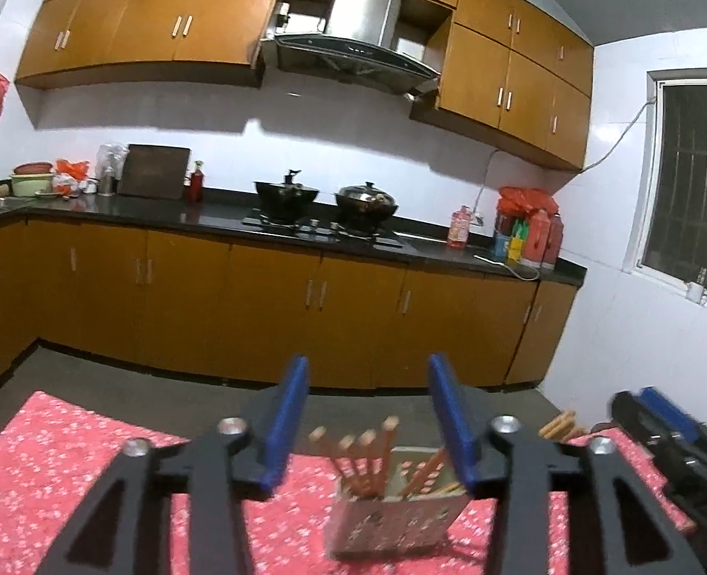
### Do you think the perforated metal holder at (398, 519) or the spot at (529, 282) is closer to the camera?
The perforated metal holder at (398, 519).

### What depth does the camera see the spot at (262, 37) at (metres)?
1.187 m.

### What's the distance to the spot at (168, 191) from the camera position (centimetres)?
160.8 cm.

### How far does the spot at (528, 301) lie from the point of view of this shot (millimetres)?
1673 mm.

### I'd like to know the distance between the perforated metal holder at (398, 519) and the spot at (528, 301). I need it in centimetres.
169.0 cm.

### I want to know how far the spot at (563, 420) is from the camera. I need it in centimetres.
21.4 cm.

